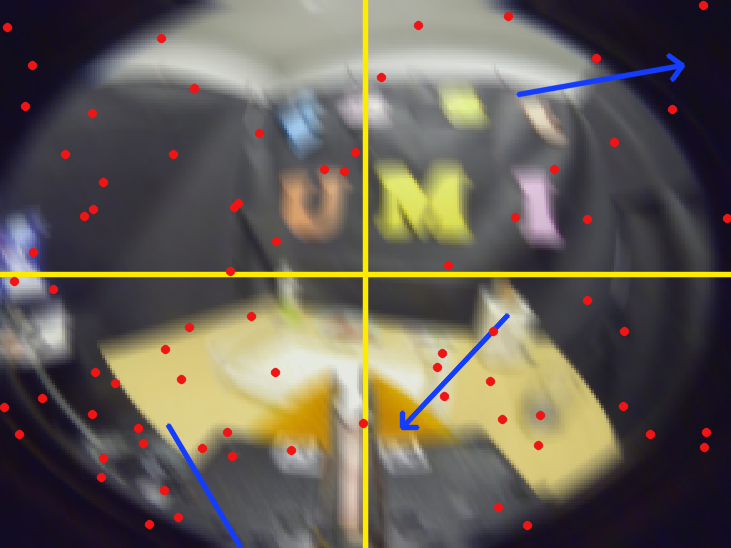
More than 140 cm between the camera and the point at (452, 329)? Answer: No
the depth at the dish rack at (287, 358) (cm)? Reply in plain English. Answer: The depth is 51.6 cm.
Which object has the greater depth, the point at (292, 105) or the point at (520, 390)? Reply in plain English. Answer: The farther one is the point at (292, 105).
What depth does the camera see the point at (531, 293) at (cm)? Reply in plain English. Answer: I'd say 78.4 cm.
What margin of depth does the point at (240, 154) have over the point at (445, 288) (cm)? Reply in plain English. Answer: 14.0 cm, approximately.
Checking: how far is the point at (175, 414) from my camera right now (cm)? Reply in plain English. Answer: About 22.7 cm.
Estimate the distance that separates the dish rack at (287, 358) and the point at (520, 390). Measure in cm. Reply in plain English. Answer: Best guess: 52.5 cm.
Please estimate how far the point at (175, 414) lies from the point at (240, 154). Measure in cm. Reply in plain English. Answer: approx 132.3 cm
